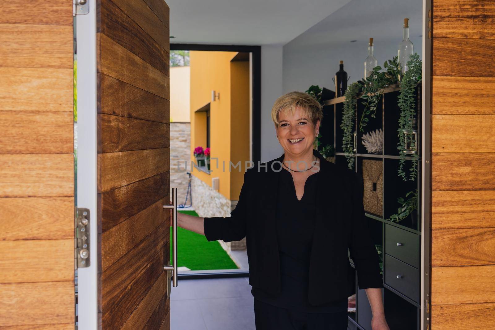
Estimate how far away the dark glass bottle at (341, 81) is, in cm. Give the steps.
Edge pixels: (341, 60), (340, 96)
Physical span ≈ 29.5 cm
Span in pixels = √((341 − 340)² + (96 − 60)²) = 36 px
Focal length ≈ 460 px
Depth = focal length × physical span ÷ span in pixels = 460 × 29.5 ÷ 36 = 376.9 cm
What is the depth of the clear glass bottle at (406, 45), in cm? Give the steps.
Edge pixels: (405, 18), (404, 72)
Physical span ≈ 34.0 cm
Span in pixels = √((405 − 404)² + (72 − 18)²) = 54 px
Depth = focal length × physical span ÷ span in pixels = 460 × 34.0 ÷ 54 = 289.6 cm
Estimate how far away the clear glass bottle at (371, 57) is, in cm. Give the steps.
Edge pixels: (370, 37), (369, 76)
Physical span ≈ 27.0 cm
Span in pixels = √((370 − 369)² + (76 − 37)²) = 39 px
Depth = focal length × physical span ÷ span in pixels = 460 × 27.0 ÷ 39 = 318.5 cm
